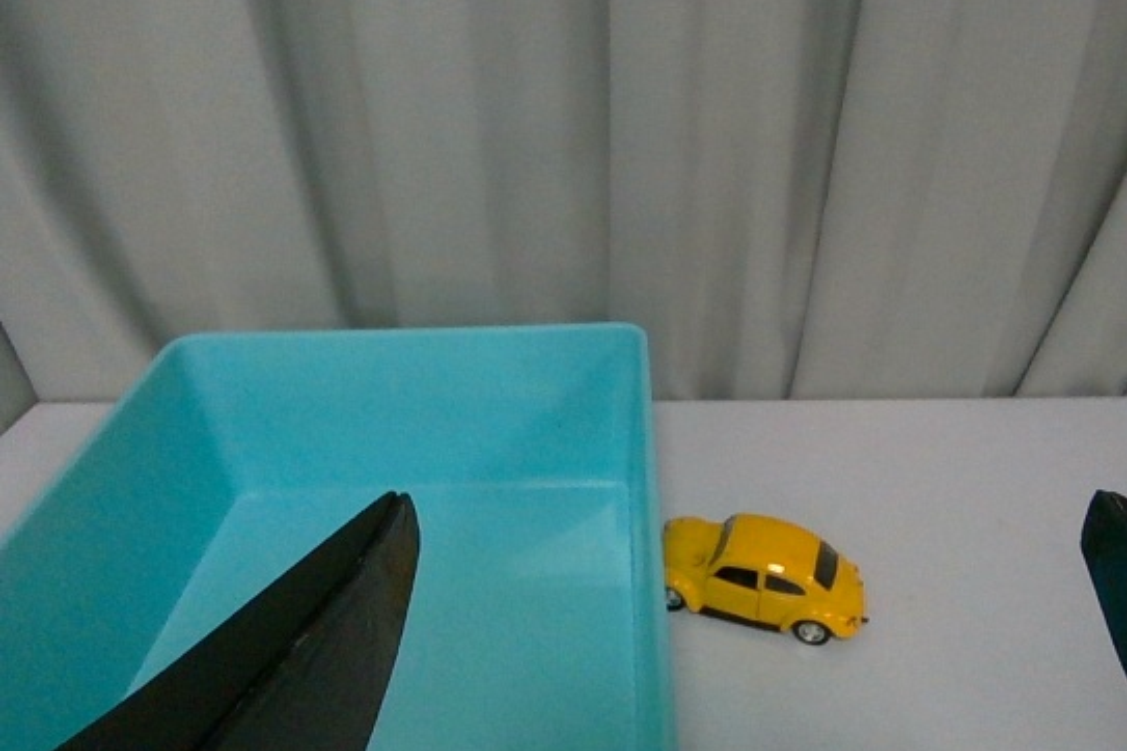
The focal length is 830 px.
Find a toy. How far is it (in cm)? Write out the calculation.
Location: (754, 571)
Opposite edges: (752, 625), (779, 519)
Size in pixels = √((779 - 752)² + (625 - 519)²) = 109 px
Real size ≈ 5.1 cm
Depth = focal length · real size / size in pixels = 830 · 5.1 / 109 = 38.8 cm
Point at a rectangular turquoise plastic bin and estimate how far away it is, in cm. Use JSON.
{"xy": [252, 442], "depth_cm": 44.6}
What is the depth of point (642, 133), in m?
0.423
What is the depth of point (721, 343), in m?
0.515
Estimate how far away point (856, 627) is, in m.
0.380
